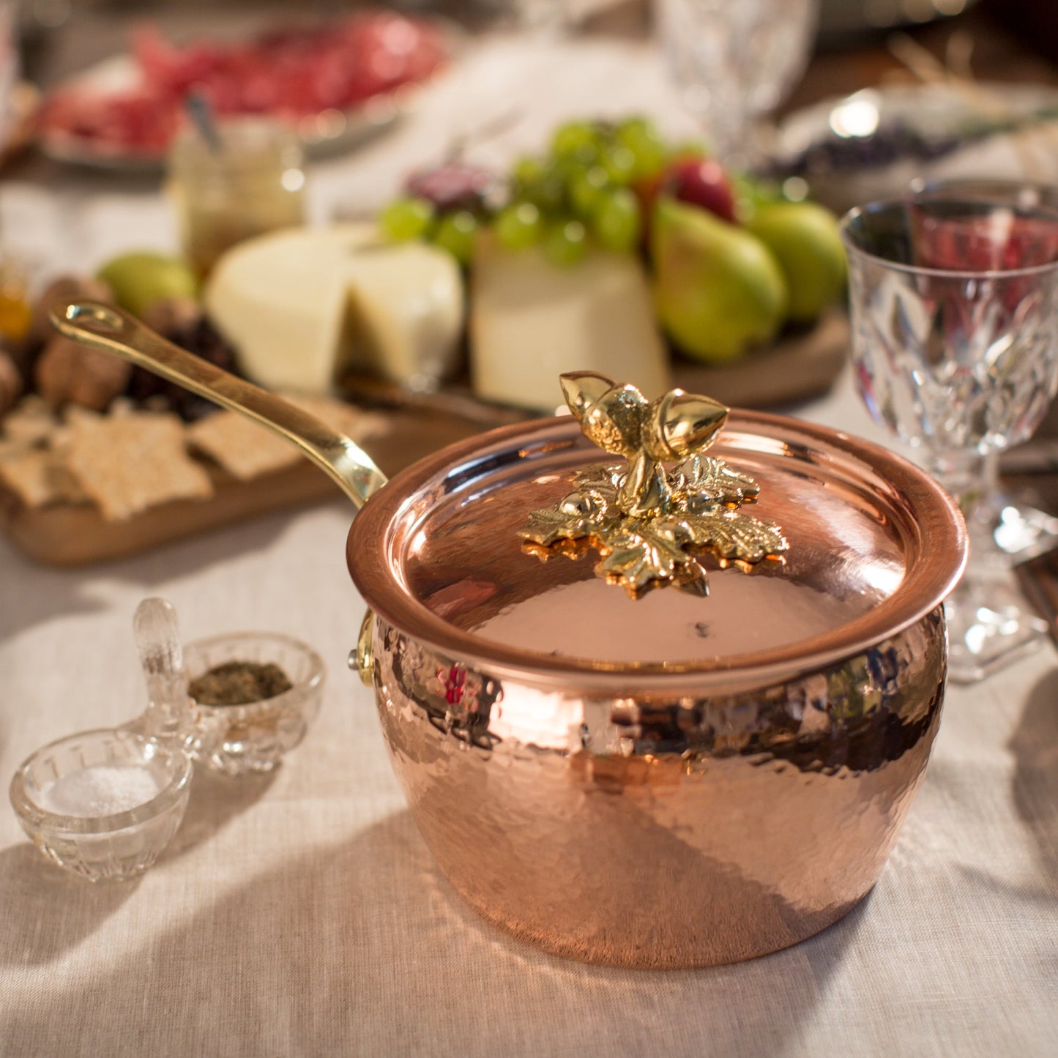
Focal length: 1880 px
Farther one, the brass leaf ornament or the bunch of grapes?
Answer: It would be the bunch of grapes.
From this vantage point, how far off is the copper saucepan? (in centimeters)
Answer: 50.5 cm, roughly.
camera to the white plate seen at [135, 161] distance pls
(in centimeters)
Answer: It's about 119.6 cm away.
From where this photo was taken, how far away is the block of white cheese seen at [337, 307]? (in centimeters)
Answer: It's roughly 91.0 cm from the lens.
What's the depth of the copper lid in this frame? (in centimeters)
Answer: Maybe 52.8 cm.
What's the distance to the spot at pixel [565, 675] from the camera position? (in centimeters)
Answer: Approximately 50.7 cm.
